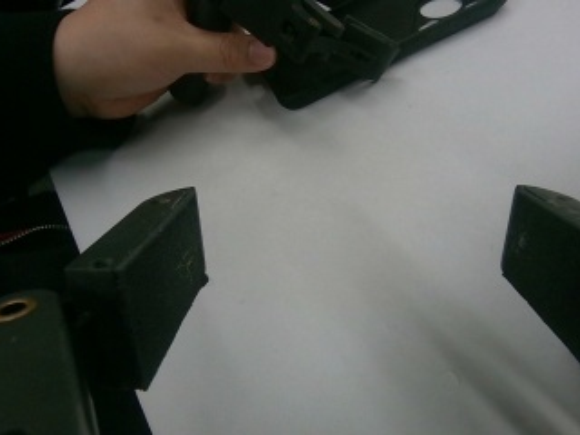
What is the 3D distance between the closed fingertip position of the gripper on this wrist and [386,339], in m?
0.060

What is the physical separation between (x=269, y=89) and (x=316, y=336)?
0.178 metres

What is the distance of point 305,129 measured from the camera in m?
0.237

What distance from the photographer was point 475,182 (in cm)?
17.8

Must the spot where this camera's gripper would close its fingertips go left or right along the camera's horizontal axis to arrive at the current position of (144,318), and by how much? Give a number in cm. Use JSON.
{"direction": "left", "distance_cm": 4.6}

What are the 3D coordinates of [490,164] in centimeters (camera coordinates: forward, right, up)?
(18.1, 9.6, 2.6)

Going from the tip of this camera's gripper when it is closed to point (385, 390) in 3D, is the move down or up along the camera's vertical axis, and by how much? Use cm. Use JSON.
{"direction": "down", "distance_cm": 5.7}

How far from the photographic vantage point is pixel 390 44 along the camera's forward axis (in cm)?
21.5

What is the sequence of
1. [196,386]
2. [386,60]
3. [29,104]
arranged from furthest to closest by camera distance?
[29,104] → [386,60] → [196,386]

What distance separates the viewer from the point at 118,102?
258mm

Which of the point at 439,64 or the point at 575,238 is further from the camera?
the point at 439,64

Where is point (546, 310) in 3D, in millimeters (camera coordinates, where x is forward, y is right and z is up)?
(84, 58, -21)

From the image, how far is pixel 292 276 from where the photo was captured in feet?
0.596

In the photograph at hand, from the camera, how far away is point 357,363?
0.149 meters

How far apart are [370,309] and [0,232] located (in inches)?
9.77

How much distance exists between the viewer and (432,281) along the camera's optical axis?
15.8 centimetres

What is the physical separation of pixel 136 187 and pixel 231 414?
156 millimetres

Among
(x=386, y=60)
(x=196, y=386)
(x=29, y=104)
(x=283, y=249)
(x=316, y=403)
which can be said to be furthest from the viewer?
(x=29, y=104)

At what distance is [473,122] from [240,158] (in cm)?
13.4

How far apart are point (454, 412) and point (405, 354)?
0.025m

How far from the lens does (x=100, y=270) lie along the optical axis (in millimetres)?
69

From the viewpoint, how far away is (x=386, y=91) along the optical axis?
0.770ft

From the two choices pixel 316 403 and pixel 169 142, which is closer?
pixel 316 403

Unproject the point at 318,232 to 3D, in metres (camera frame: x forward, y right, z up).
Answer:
(0.191, 0.014, -0.007)

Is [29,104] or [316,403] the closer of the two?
[316,403]

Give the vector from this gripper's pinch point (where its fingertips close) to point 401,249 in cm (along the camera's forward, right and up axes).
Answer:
(6.0, 3.0, -0.8)

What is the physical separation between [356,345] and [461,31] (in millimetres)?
212
